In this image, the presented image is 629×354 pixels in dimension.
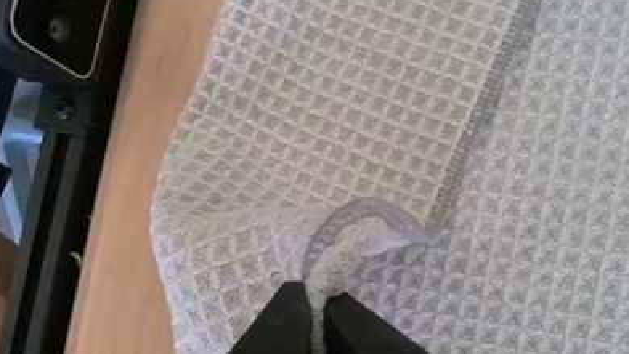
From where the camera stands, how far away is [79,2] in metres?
0.184

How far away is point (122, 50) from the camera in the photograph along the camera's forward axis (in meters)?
0.211

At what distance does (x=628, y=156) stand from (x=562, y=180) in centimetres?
2.2

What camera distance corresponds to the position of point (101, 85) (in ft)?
0.667

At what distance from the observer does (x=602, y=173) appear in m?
0.167

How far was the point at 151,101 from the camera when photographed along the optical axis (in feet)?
0.671

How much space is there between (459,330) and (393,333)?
3.45 inches

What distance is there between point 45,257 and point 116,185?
0.040 m

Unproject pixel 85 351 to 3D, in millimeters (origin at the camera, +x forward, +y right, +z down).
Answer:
(191, -88, 68)

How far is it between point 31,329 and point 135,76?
108mm

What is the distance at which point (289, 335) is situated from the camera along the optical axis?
0.244ft

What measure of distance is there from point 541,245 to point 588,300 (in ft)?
0.066

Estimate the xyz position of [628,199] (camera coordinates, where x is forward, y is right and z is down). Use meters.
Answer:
(0.165, 0.094, 0.007)

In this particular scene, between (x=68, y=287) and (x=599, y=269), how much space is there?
18.7cm

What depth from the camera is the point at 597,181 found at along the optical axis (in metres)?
0.166

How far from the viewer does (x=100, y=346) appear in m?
0.190

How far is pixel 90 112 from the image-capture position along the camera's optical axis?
200 millimetres

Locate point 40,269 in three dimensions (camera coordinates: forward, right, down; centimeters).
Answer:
(19.8, -11.0, 3.7)
